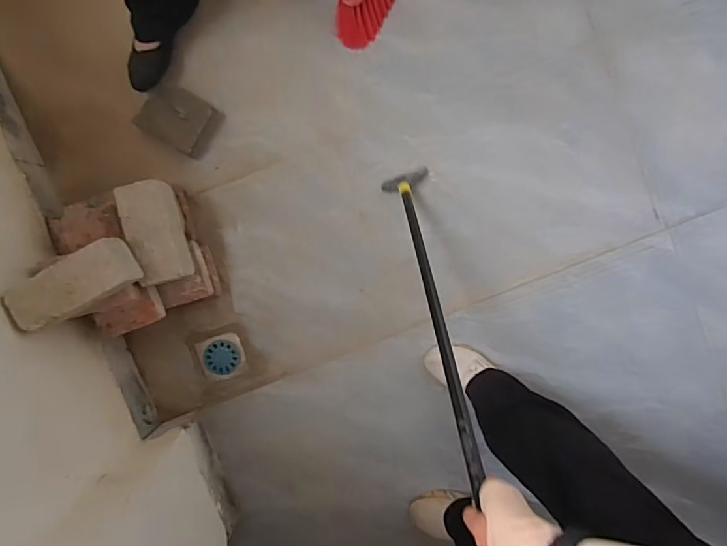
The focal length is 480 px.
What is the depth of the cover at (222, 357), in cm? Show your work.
Edge pixels: (202, 357), (241, 357)
Physical size ≈ 8.6 cm
Size in the image = 241 − 202 = 39 px
Distance from the camera = focal length × physical size ÷ size in the image = 480 × 8.6 ÷ 39 = 105.8 cm
